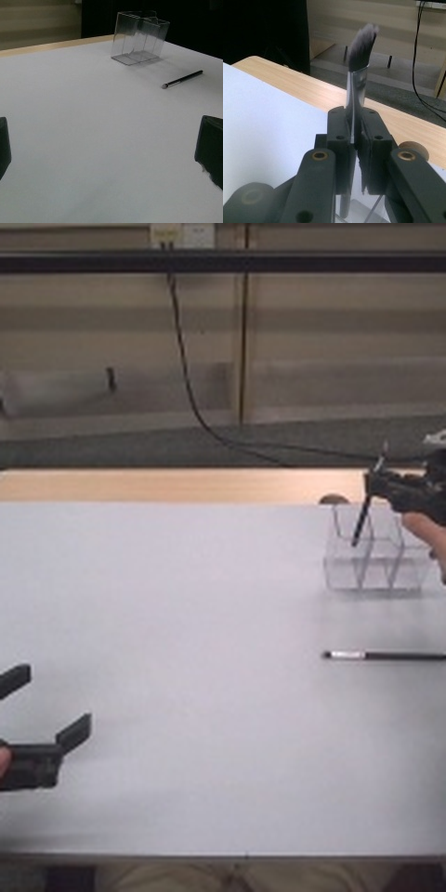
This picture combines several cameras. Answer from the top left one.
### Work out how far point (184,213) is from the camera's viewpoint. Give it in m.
0.189 meters

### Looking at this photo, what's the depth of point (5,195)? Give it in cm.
16.5 centimeters

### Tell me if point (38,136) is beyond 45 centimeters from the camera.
nope

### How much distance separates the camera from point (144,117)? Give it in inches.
11.9 inches

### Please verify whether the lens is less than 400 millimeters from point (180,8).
nope

